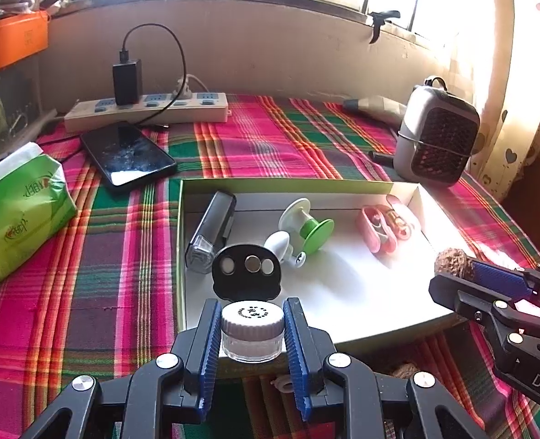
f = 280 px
distance from camera to pixel <142, 32>:
15.8 inches
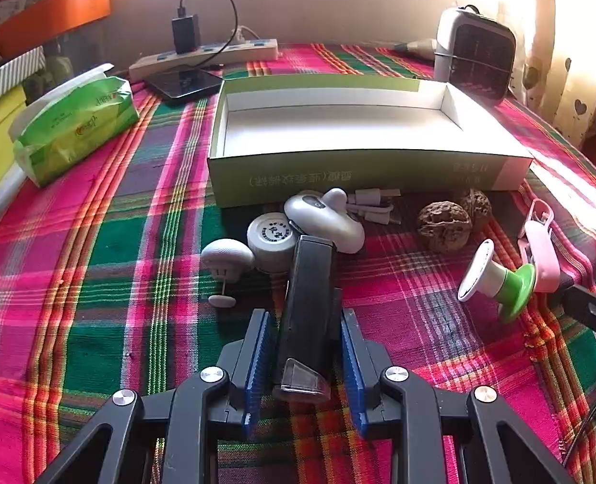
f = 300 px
distance from camera to pixel <520, 332>:
4.8 inches
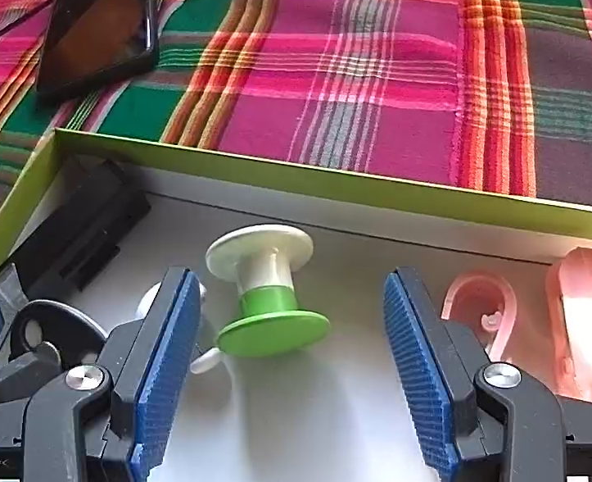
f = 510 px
distance from camera to pixel <427, 387>:
3.4 inches
